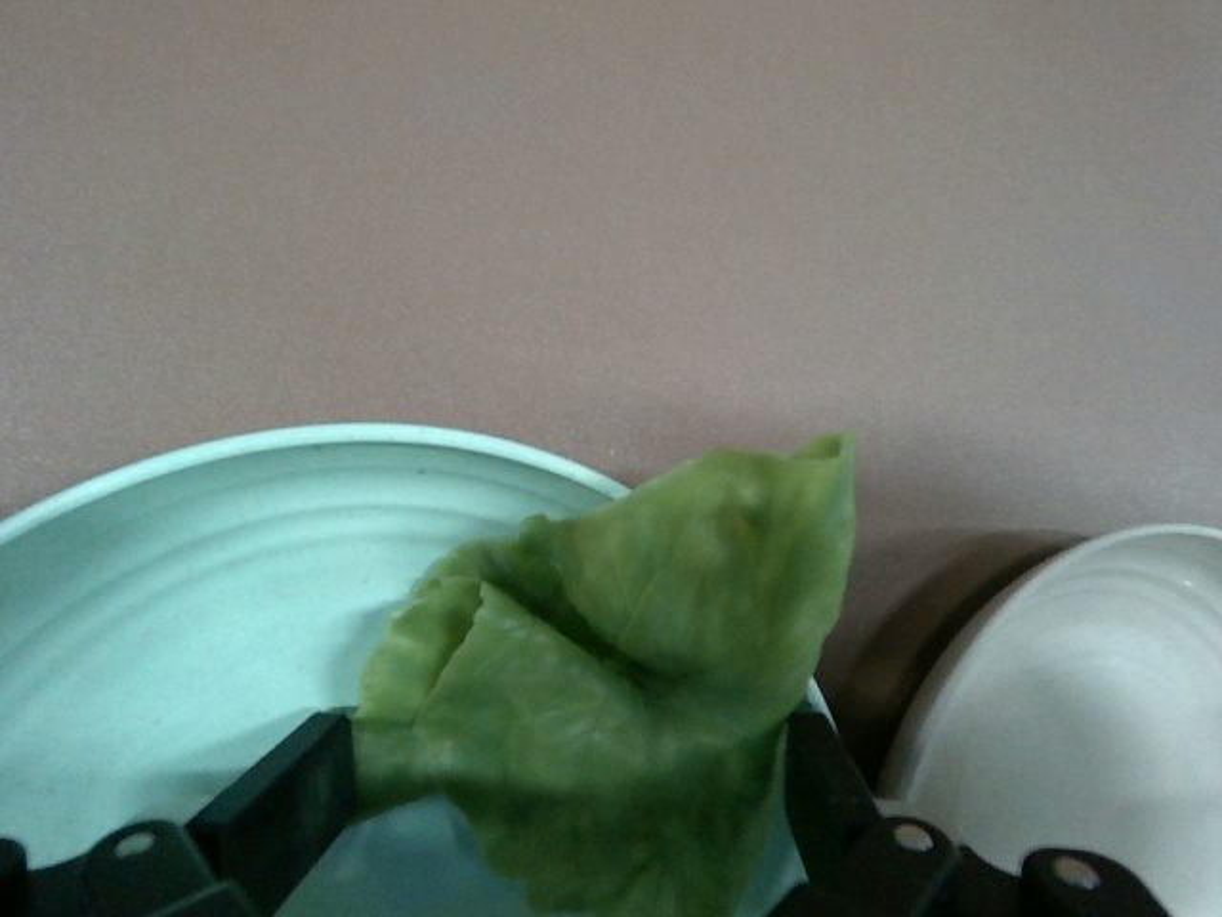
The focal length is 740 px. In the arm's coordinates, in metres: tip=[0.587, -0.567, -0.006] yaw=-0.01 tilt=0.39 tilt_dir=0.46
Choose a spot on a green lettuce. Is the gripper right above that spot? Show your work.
Green lettuce: pixel (621, 698)
Spot straight below the gripper: (570, 746)
Offset right in the image ≈ 0.002 m
Offset up in the image ≈ 0.016 m
Image right, in the arm's axes = (cos(yaw), sin(yaw)) = (cos(-0.01), sin(-0.01)) = (1.000, -0.010)
Image up, in the arm's axes = (-sin(yaw), cos(yaw)) = (0.010, 1.000)
Move = offset right × image right + offset up × image up = 0.002 × (1.000, -0.010) + 0.016 × (0.010, 1.000) = (0.002, 0.016) m
New position = tip + move = (0.587, -0.567) + (0.002, 0.016) = (0.589, -0.551) m
Distance to move = √(0.002² + 0.016²) = 0.016 m
Lined up (within 0.02 m)? 0.016 < 0.02, so yes
